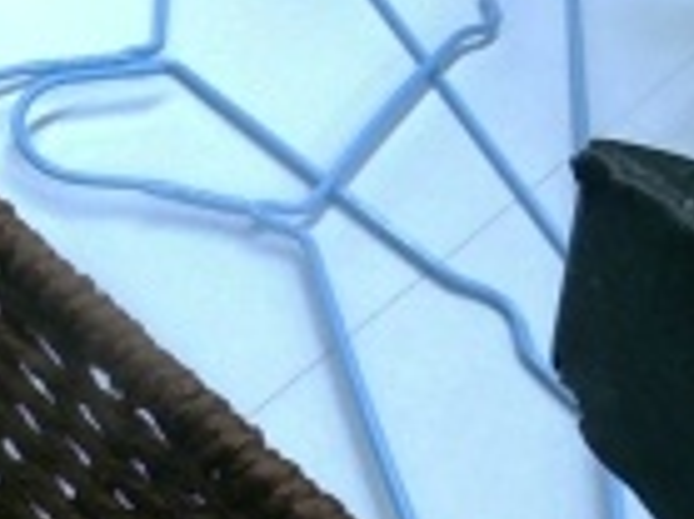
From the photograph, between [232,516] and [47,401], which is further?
[47,401]

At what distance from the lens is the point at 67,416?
0.190 m

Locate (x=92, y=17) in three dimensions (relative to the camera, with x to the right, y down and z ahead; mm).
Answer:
(-95, -90, 399)

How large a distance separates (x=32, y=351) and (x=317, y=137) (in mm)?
212

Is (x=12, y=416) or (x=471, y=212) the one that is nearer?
(x=12, y=416)

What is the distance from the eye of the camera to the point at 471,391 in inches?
13.08

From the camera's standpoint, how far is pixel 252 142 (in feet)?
1.238

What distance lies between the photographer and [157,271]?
0.329 meters

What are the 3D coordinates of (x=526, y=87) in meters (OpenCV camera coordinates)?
(0.067, -0.066, 0.438)

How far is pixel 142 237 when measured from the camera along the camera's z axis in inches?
13.23

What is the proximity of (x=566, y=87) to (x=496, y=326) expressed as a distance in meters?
0.134

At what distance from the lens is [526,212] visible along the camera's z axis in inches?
15.40

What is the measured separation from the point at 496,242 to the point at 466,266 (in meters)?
0.018

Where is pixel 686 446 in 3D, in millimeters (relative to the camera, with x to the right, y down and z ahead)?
(29, 16, 98)

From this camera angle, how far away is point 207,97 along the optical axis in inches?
15.12

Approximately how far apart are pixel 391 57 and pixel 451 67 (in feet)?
0.078

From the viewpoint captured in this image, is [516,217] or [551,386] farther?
[516,217]

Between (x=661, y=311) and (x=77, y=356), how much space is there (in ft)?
0.356

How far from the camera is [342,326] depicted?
13.10 inches

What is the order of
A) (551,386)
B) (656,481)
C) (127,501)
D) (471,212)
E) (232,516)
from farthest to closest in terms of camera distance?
1. (471,212)
2. (551,386)
3. (127,501)
4. (232,516)
5. (656,481)

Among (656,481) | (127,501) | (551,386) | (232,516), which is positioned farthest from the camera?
(551,386)

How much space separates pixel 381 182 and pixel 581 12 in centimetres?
15.1

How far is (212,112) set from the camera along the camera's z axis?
0.382 m
